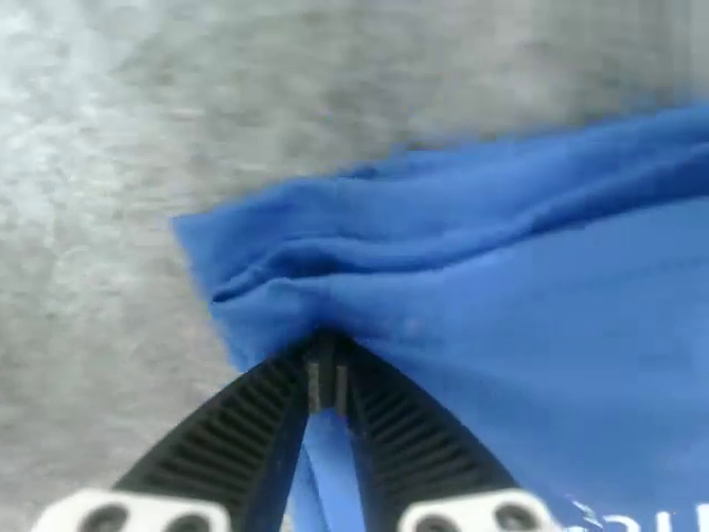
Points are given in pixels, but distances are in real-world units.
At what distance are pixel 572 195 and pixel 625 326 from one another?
36mm

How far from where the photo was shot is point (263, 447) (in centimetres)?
9.0

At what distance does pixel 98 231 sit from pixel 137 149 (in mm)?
25

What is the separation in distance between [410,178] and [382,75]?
0.069ft

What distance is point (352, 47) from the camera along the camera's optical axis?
0.318 feet

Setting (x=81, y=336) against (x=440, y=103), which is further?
(x=81, y=336)

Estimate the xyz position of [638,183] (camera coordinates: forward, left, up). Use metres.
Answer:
(0.101, -0.055, 0.017)

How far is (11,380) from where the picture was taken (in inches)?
5.68

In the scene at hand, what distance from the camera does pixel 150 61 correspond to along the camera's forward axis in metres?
0.10

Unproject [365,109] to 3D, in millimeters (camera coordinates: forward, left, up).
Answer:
(102, 0, 32)

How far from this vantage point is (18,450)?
16.0cm

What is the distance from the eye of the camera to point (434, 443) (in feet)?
0.30

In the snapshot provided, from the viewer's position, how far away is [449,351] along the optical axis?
124 mm

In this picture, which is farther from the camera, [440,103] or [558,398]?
[558,398]

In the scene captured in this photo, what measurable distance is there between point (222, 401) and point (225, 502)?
24mm

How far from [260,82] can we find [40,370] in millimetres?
106

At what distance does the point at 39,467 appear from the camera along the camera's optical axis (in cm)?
16.4

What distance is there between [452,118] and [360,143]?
2.0 cm

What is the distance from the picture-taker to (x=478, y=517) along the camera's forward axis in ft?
0.24

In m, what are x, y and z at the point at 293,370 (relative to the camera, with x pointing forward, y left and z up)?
(0.112, 0.016, -0.023)
